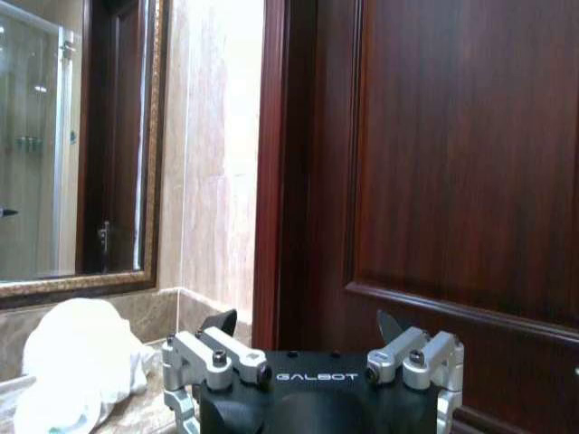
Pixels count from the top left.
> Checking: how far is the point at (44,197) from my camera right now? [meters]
1.909 meters.
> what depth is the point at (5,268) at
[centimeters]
Maybe 179.9 centimeters.
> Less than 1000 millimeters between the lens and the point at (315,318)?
Yep
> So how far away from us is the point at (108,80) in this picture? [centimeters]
Close to 159.8 centimeters.
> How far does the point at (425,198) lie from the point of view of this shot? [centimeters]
Estimated at 57.8 centimeters.
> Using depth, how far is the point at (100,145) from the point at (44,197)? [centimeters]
That's roughly 69.1 centimeters.
